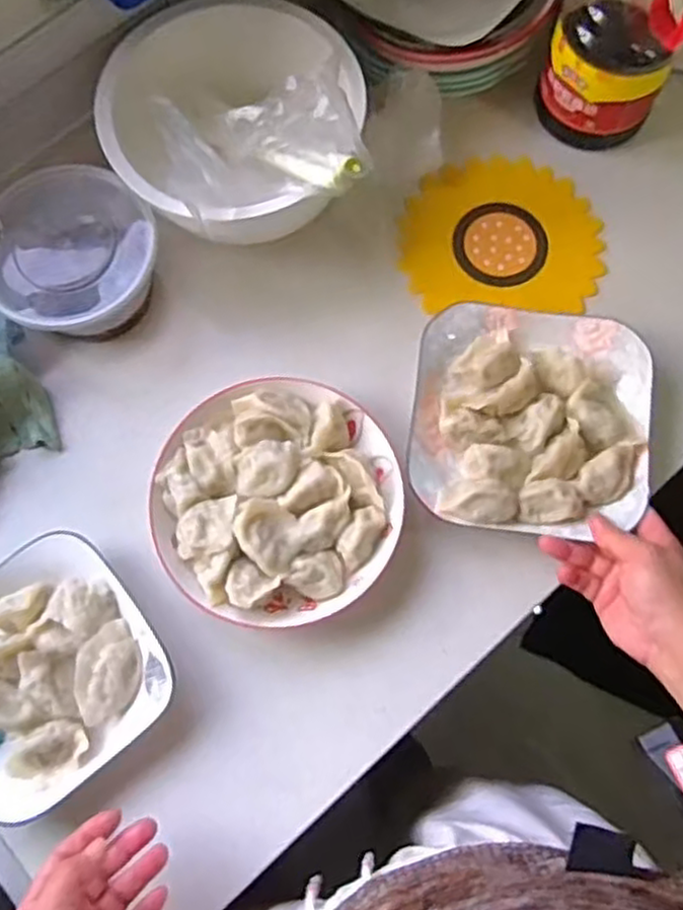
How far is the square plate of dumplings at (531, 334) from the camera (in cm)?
60.1
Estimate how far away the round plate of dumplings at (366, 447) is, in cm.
58.9
